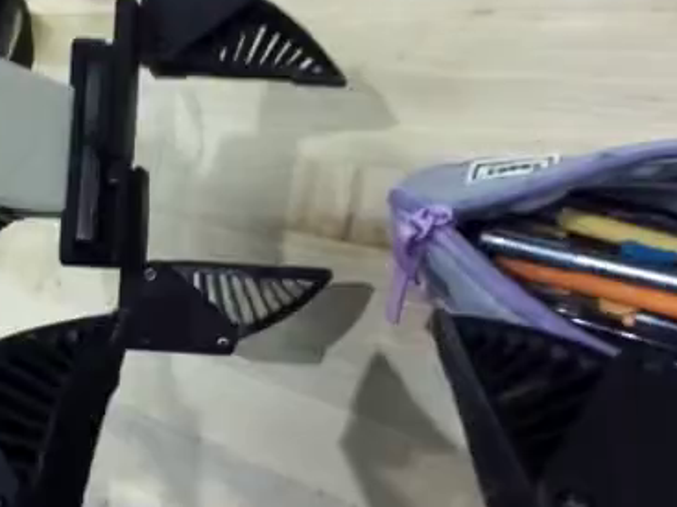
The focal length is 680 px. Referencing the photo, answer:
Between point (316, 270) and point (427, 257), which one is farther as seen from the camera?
point (316, 270)

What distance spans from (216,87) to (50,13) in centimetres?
20.6

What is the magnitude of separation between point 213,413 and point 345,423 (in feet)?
0.29

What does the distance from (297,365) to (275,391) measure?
21mm

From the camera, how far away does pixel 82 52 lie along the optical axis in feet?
0.95

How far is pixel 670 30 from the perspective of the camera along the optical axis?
1.171 ft

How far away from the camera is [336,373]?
1.272 ft

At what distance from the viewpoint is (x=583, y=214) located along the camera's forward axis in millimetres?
316

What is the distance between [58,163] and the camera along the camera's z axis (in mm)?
284

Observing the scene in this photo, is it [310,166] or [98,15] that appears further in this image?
[98,15]

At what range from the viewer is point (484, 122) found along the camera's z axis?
0.39 meters

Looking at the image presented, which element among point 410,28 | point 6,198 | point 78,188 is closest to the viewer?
point 6,198

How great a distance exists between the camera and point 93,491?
437 mm

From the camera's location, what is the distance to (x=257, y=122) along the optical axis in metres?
0.45

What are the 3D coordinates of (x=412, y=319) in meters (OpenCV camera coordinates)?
(0.040, 0.037, 0.377)

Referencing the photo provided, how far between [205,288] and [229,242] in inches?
4.96

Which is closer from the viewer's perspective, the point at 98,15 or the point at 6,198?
the point at 6,198

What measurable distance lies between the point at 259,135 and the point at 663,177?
247 mm

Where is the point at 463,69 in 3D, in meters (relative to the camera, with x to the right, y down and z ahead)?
(0.071, -0.106, 0.397)

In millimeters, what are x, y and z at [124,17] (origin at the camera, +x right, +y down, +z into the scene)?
(-95, -105, 292)

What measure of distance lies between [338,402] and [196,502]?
113 millimetres

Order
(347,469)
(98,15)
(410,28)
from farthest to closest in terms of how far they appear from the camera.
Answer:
(98,15) > (410,28) > (347,469)

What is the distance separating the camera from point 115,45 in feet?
0.96
